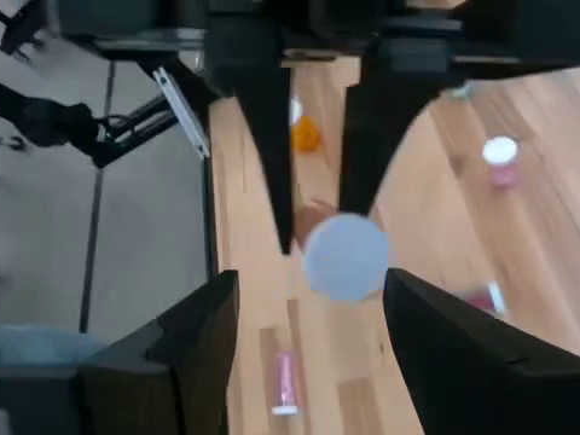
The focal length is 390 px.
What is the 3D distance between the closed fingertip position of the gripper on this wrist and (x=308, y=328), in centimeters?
35.0

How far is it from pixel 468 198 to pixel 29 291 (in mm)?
2594

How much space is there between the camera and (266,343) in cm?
46.2

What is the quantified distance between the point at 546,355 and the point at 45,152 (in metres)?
3.355

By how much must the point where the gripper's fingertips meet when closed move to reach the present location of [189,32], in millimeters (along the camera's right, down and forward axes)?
(-40, -80, 19)

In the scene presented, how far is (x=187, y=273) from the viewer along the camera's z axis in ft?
5.642

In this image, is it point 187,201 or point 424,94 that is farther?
point 187,201

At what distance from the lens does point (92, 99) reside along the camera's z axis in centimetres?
273.0

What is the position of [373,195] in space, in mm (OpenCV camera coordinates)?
(34, -9, 160)

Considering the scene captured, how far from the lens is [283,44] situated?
0.138 m

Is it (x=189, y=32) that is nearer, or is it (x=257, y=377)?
(x=189, y=32)

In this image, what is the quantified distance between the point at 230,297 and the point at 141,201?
2.131m

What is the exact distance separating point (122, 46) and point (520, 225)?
1.224 ft

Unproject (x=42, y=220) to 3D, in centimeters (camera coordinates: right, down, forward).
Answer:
(-161.7, 2.0, 249.1)

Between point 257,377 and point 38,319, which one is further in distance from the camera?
point 38,319

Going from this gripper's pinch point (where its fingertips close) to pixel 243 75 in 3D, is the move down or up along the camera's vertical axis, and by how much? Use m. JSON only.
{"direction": "up", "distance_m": 0.065}

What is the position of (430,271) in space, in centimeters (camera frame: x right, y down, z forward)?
(14.2, 5.4, 40.1)

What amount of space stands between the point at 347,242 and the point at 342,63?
1.636 feet

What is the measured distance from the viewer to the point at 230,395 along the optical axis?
0.462m

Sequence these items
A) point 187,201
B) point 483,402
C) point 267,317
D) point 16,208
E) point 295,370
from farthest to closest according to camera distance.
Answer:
point 16,208, point 187,201, point 267,317, point 295,370, point 483,402

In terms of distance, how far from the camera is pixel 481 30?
0.143 metres

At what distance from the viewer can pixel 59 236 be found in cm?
232.7

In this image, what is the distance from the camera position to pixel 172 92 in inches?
24.04

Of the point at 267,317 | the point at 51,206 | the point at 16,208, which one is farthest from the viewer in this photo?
the point at 16,208

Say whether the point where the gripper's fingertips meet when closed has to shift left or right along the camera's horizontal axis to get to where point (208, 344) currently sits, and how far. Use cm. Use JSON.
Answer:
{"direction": "left", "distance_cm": 2.2}

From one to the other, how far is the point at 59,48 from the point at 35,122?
346.6 cm

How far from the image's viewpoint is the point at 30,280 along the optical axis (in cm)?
230.7
